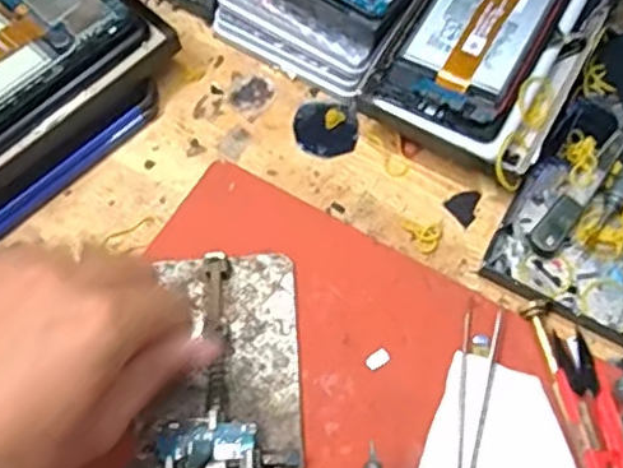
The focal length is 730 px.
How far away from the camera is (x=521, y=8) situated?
0.407 metres

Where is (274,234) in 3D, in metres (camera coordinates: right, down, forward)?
(-0.020, 0.000, 0.397)

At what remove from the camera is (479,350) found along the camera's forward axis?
0.361m

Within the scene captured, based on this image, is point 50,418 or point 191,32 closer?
point 50,418

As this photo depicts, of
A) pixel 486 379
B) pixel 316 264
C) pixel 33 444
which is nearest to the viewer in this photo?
pixel 33 444

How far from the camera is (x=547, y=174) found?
403 mm

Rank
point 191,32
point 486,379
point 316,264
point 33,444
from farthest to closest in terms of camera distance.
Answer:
point 191,32 > point 316,264 > point 486,379 > point 33,444

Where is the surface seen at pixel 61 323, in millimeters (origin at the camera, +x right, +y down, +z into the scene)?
(-94, 34, 281)

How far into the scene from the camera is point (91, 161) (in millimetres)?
420

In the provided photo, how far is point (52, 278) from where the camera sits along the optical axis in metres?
0.291

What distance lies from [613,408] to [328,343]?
14.3cm

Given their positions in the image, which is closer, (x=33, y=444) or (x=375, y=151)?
(x=33, y=444)

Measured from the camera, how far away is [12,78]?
0.400 m

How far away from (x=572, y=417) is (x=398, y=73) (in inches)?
7.83

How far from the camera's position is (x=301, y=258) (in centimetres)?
39.2

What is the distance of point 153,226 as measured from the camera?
16.02 inches

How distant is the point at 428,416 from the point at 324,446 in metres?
0.053

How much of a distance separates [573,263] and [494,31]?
13.3 centimetres

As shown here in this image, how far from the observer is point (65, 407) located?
0.277 metres

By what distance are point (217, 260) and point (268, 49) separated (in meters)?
0.137

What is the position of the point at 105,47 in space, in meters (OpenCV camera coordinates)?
(-0.113, -0.102, 0.418)

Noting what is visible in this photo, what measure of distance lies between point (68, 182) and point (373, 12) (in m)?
0.193
